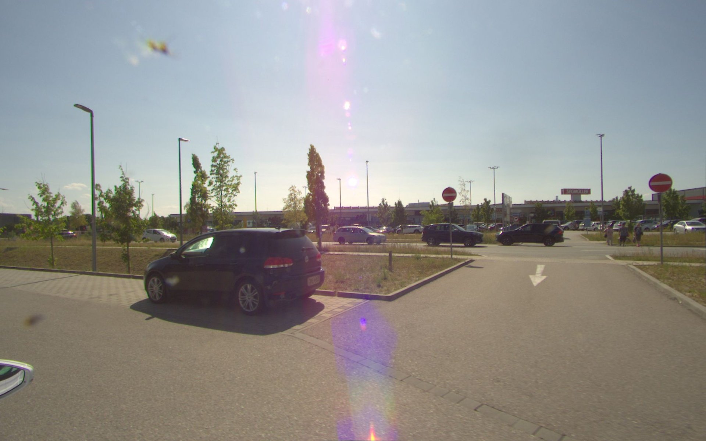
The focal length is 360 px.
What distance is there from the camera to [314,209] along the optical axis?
2344cm

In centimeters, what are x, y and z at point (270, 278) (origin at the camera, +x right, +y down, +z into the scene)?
(-140, 84, 613)

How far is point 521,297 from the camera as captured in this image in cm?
744

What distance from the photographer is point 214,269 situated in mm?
6693

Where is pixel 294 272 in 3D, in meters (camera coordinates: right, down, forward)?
(-1.06, 0.78, 6.46)

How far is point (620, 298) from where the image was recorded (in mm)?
7189

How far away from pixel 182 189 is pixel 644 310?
24.5m

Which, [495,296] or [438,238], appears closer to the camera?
[495,296]

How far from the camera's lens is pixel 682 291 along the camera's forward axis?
7795mm

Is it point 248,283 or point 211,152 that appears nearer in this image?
point 248,283

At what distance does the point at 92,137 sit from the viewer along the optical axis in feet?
44.9

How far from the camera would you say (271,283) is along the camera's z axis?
6163 mm

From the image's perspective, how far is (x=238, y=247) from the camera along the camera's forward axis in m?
6.44

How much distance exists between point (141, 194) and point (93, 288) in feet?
38.8

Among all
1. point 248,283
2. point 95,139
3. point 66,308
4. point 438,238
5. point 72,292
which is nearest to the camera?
point 248,283

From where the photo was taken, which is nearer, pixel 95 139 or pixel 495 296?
pixel 495 296

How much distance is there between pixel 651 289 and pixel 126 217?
72.4 ft

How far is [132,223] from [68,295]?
12058 mm

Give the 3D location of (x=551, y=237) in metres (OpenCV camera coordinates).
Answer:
(14.24, 0.68, 25.93)

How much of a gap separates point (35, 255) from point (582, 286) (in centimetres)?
3485

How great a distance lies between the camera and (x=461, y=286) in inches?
348

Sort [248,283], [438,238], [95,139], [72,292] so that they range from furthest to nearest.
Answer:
[438,238] → [95,139] → [72,292] → [248,283]

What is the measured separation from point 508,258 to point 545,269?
5026 mm
